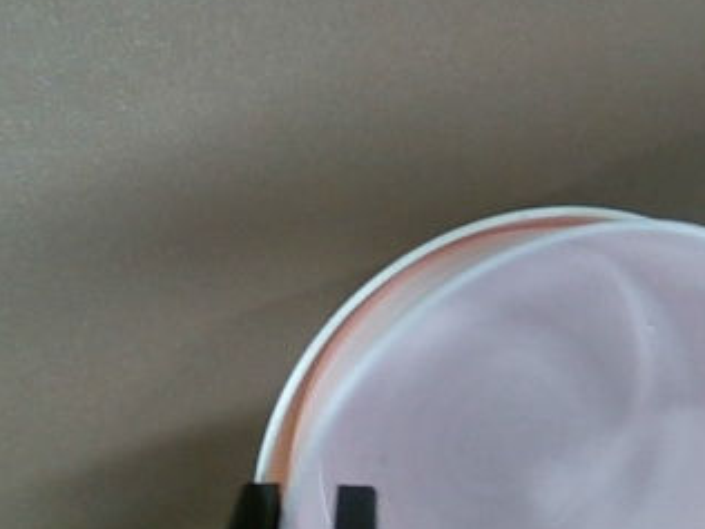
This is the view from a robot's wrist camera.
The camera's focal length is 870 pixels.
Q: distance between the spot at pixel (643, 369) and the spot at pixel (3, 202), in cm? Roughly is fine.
15 cm.
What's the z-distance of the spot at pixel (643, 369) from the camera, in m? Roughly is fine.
0.20 m.
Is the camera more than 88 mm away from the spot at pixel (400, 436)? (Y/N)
Y.
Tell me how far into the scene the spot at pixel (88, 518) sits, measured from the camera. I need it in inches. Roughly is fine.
8 in.
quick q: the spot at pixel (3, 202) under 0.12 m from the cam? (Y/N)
N.
